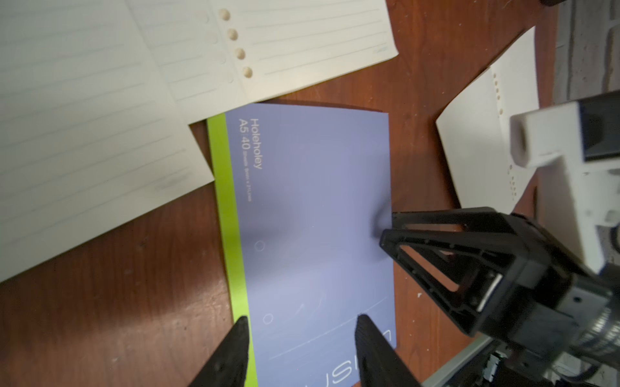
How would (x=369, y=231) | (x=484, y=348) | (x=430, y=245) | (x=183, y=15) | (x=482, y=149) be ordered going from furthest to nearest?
(x=484, y=348) > (x=482, y=149) > (x=369, y=231) > (x=430, y=245) > (x=183, y=15)

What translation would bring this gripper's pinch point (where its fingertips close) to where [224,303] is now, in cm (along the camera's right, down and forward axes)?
(-5.1, 1.1, 4.0)

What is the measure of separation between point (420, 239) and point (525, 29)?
0.41 metres

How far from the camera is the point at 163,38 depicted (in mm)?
109

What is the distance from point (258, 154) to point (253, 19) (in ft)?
0.25

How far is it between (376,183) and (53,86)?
0.20 metres

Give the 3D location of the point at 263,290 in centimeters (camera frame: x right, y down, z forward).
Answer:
(-2.8, 5.8, 14.5)

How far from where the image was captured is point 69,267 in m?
0.10

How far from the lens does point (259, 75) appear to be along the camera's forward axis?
0.13m

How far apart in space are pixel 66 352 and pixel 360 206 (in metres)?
0.19

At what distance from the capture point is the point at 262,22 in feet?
0.44

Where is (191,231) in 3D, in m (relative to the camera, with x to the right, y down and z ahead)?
(-0.065, 0.017, 0.123)

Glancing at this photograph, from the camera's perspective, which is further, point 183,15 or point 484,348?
point 484,348

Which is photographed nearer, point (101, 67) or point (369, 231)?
point (101, 67)

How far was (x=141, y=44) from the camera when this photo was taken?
0.346ft

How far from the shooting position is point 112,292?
107 mm

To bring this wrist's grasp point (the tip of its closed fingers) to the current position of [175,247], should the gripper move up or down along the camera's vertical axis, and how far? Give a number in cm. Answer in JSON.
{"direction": "up", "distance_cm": 2.5}

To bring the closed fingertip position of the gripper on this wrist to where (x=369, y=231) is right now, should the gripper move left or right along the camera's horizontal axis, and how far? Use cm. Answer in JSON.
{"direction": "right", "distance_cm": 5.6}

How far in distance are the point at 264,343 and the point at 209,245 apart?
7.6 centimetres

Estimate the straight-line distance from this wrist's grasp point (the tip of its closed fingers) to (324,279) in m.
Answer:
0.08

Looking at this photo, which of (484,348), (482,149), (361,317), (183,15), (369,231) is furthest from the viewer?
(484,348)

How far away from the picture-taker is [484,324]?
5.27 inches

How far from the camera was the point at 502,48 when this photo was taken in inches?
11.98

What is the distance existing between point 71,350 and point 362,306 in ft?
0.61

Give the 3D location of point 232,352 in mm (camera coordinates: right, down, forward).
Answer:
(-24, 48, 71)

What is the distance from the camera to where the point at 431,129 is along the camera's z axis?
23.1 cm

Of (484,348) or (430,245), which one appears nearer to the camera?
(430,245)
